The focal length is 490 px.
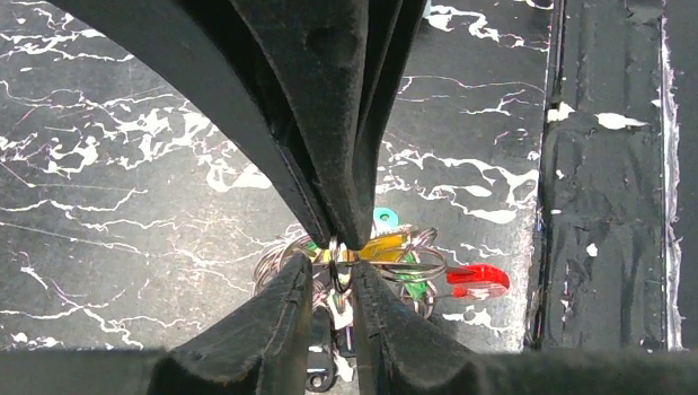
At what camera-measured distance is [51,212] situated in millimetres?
339

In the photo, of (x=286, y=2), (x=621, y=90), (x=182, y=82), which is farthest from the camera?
(x=621, y=90)

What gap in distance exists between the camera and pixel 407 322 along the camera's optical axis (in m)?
0.09

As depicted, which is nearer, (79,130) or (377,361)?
(377,361)

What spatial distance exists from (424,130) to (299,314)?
0.779 ft

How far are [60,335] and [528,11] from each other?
0.39 m

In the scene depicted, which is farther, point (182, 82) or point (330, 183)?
point (330, 183)

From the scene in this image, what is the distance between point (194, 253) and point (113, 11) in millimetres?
261

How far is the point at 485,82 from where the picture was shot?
33.7 cm

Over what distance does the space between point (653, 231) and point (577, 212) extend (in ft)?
0.14

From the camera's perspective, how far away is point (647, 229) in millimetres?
284

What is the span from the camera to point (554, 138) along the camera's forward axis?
31.9 cm

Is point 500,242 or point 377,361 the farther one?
point 500,242

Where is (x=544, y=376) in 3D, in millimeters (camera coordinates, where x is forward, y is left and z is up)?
(32, -13, -12)

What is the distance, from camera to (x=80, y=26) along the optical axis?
41.3 centimetres

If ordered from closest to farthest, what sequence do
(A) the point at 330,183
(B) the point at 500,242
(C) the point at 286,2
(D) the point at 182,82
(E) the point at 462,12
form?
1. (C) the point at 286,2
2. (D) the point at 182,82
3. (A) the point at 330,183
4. (B) the point at 500,242
5. (E) the point at 462,12

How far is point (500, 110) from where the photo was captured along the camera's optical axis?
32.7 cm

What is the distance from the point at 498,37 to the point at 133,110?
275 millimetres

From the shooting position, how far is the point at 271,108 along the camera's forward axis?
0.09 metres

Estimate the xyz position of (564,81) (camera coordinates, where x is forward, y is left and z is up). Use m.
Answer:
(0.333, -0.146, 0.078)

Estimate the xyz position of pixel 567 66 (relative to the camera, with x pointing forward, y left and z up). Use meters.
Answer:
(0.338, -0.150, 0.090)

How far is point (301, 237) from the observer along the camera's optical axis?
11.49 inches

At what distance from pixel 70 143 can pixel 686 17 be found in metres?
0.45
